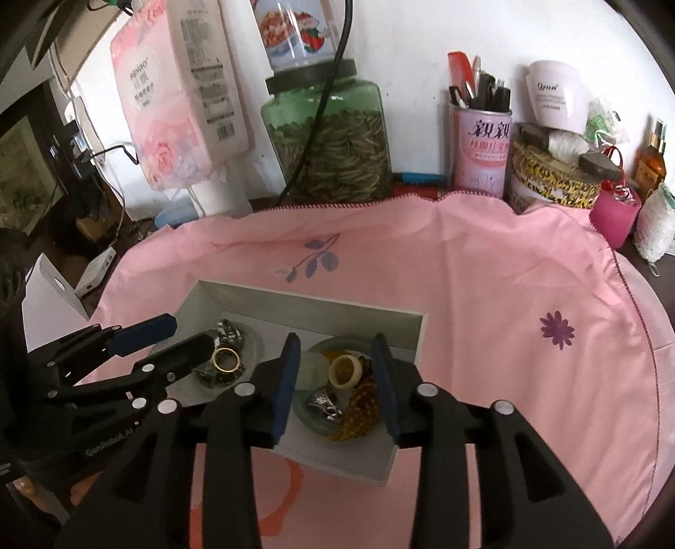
(1) I'm trying to figure out if the white box at (371, 461) or the point at (443, 115) is closer to the camera. Which?
Solution: The white box at (371, 461).
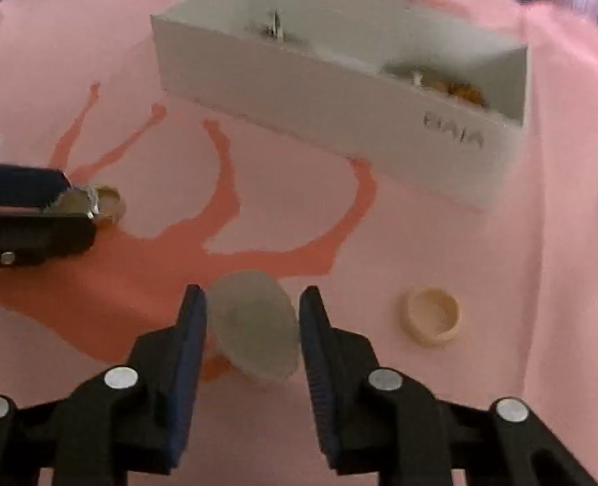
(2) I'm trying to figure out if the point at (478, 390) or the point at (314, 189) is closer to the camera. Which?
Solution: The point at (478, 390).
